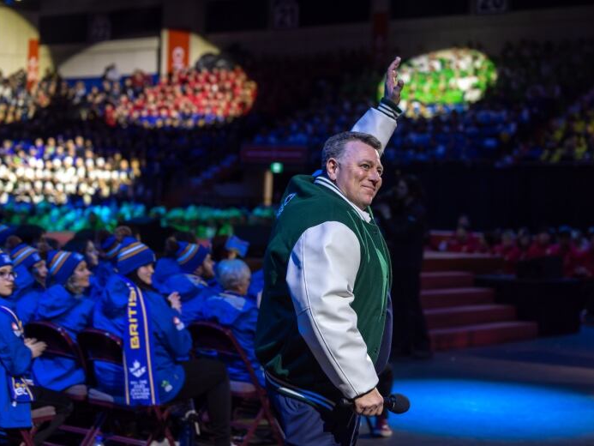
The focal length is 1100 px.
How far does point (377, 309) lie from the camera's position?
3877 millimetres

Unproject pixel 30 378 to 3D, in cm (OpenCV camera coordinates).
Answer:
(-159, 93, 656)

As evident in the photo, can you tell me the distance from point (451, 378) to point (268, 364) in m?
6.89

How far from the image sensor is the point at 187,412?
22.1 ft

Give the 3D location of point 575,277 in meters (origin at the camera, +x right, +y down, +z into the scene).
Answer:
(4.22, 0.82, 16.68)

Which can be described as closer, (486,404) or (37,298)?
(37,298)

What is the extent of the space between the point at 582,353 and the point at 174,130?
19.2 meters

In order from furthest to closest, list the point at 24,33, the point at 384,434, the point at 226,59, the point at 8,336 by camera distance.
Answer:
the point at 24,33
the point at 226,59
the point at 384,434
the point at 8,336

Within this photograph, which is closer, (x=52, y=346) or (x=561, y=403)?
(x=52, y=346)

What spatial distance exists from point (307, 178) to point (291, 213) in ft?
0.80

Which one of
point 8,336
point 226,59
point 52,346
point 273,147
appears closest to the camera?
point 8,336

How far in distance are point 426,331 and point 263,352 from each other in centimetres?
794

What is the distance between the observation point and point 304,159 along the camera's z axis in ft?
82.3

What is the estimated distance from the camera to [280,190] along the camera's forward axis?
27248 millimetres

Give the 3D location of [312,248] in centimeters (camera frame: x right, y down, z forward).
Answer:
(5, 8, 366)

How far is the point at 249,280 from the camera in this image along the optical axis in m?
7.40

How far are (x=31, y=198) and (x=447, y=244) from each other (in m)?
10.9

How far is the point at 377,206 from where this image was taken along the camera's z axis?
460 inches

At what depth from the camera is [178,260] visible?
8330 mm

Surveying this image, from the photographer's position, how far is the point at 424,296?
13.4m

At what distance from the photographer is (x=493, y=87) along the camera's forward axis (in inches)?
1041

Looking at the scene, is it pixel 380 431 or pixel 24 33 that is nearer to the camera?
pixel 380 431

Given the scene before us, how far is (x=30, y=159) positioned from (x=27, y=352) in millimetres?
22080
